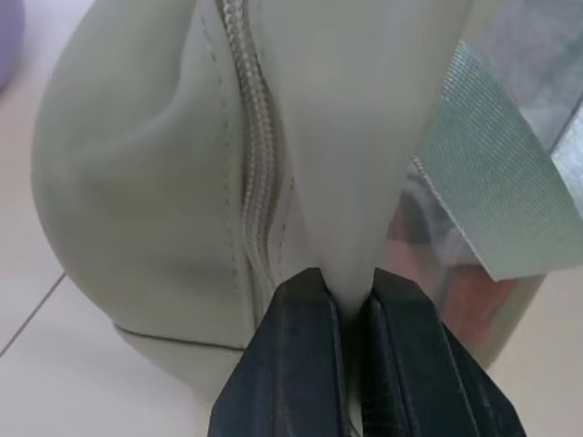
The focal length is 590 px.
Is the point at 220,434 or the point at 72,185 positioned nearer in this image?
the point at 220,434

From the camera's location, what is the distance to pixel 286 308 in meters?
0.079

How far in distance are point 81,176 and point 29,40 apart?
28.5 centimetres

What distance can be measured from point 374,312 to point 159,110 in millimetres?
61

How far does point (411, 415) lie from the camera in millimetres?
62

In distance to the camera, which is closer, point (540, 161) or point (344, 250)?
point (344, 250)

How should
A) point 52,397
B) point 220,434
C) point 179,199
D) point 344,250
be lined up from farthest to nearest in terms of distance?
point 52,397, point 179,199, point 344,250, point 220,434

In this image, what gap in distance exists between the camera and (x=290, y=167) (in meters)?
0.098

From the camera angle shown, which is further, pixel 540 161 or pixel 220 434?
pixel 540 161

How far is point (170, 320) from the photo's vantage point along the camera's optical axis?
142 mm

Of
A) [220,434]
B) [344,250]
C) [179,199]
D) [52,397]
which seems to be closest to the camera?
[220,434]

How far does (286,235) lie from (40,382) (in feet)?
0.608

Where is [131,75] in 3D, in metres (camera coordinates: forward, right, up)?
(0.116, -0.031, 0.028)

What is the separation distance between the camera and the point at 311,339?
0.072m

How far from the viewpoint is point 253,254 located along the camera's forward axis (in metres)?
0.114

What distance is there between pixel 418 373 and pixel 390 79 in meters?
0.038

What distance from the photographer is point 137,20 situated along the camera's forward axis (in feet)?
0.387

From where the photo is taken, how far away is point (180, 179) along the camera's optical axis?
11.1 cm

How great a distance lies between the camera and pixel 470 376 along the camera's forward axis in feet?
0.222

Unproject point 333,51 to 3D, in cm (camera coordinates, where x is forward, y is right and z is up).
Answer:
(8.4, 0.6, 2.4)

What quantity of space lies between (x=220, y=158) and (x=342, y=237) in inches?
1.28

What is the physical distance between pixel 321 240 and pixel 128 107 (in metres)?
0.052

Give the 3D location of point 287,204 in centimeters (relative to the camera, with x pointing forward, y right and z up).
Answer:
(10.3, -0.1, 0.2)
